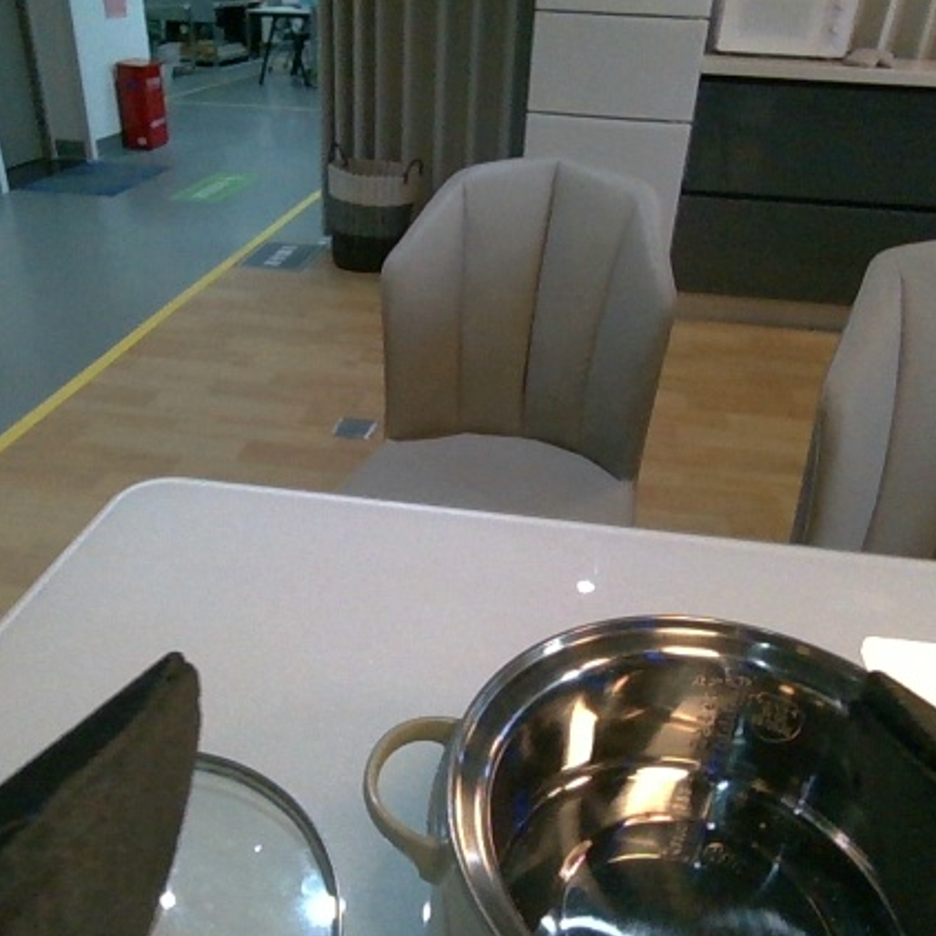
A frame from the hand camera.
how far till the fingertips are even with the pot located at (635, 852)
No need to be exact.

roughly 22 centimetres

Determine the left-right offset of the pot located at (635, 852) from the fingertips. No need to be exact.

right: 9 centimetres

